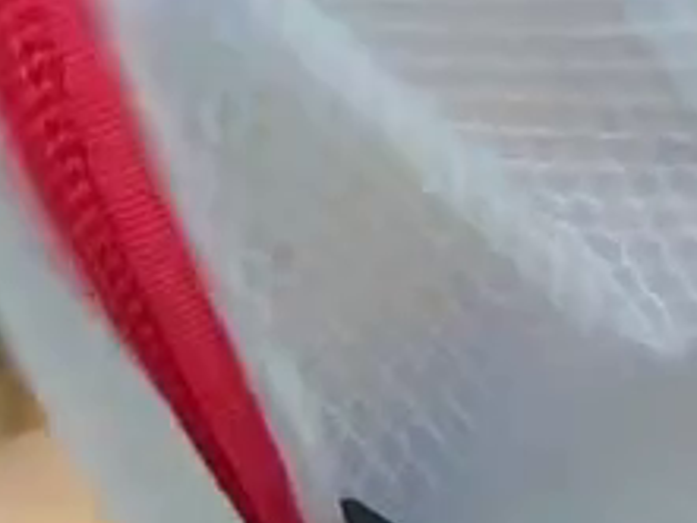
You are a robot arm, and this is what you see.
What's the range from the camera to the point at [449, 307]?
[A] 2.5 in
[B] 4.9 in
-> B
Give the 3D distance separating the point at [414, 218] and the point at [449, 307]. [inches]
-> 0.5 in
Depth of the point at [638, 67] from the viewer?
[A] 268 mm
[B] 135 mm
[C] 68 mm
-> B
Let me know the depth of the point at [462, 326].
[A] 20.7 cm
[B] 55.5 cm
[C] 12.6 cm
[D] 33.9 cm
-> C
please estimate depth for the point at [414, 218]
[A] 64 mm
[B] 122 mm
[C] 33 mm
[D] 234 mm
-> B
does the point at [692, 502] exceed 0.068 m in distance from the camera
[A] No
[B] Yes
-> B
